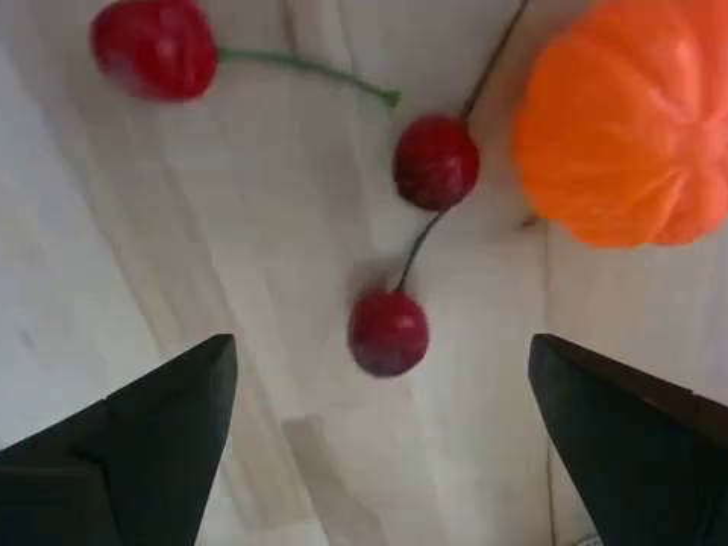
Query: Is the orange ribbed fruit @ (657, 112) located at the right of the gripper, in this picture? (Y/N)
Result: Y
